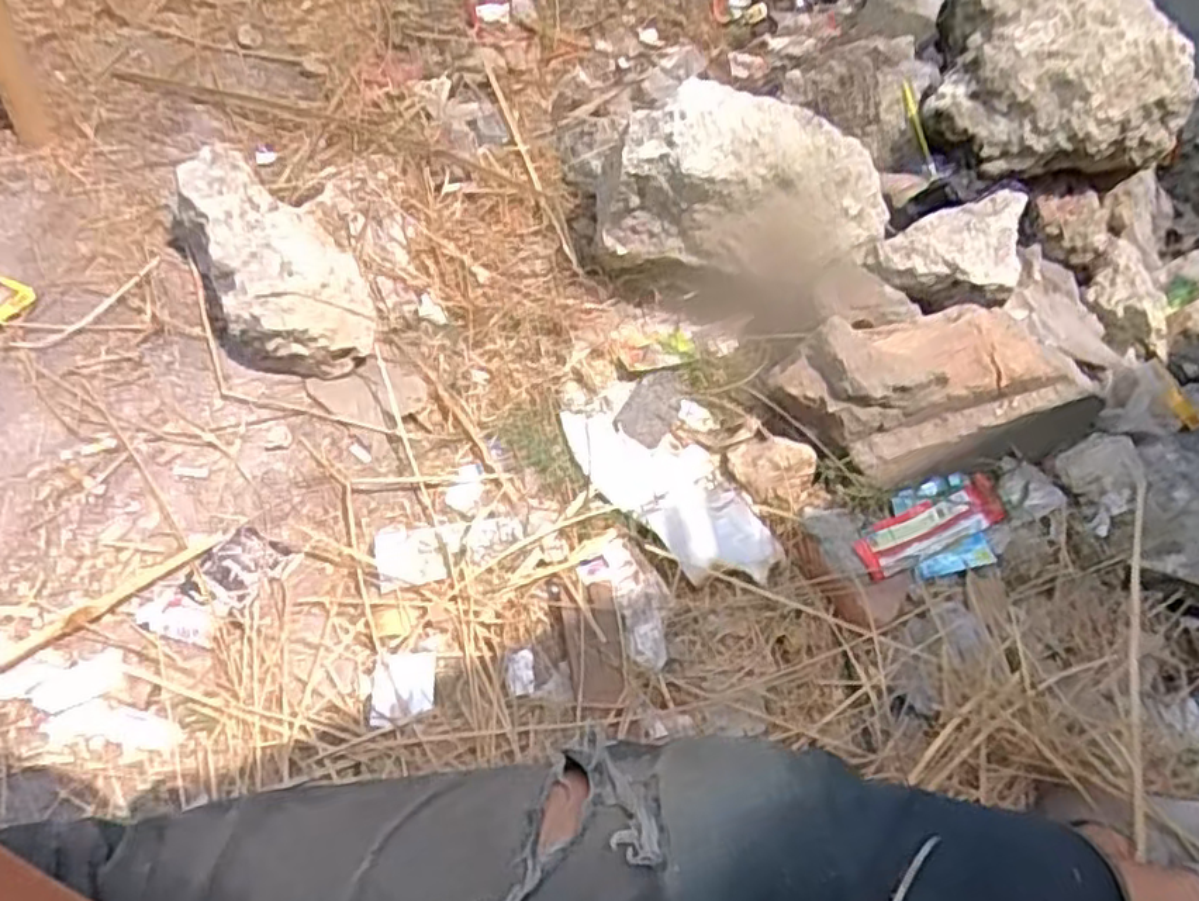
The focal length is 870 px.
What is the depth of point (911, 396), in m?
0.92
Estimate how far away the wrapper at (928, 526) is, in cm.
95.9
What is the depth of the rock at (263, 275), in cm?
100.6
